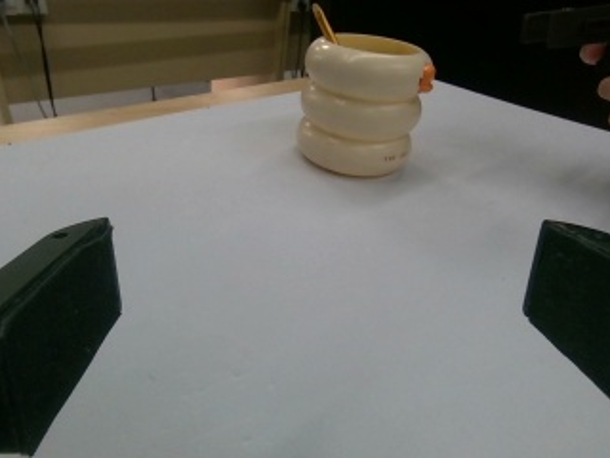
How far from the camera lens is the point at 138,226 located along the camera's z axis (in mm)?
264

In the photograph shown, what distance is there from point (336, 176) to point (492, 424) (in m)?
0.223

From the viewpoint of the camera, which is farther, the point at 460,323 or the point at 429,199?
the point at 429,199

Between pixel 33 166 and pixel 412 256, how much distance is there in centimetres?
29.2

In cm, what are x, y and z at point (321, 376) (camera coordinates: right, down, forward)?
(0.7, 6.7, 19.0)

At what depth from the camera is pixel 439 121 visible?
502 millimetres

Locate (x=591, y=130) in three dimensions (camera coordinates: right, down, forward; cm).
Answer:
(35.3, -12.1, 53.0)

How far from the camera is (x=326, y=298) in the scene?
0.762ft

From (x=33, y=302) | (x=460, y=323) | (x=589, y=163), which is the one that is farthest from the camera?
(x=589, y=163)

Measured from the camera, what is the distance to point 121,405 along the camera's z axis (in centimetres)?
16.4

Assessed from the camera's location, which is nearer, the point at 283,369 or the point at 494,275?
the point at 283,369

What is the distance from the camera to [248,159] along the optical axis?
36.5 centimetres

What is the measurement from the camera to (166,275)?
0.752 feet

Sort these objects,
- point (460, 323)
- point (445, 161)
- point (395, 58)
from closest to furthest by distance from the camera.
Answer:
point (460, 323) → point (395, 58) → point (445, 161)

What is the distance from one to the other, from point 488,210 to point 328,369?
212 millimetres

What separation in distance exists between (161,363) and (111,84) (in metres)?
1.592

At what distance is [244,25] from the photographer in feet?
5.696

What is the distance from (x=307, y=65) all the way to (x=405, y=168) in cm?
12.8

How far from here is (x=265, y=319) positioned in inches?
8.38

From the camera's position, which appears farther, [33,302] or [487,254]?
[487,254]

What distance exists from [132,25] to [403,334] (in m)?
1.603

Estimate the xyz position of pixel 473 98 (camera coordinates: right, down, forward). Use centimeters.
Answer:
(23.5, -18.3, 59.4)

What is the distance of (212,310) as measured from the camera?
0.213m
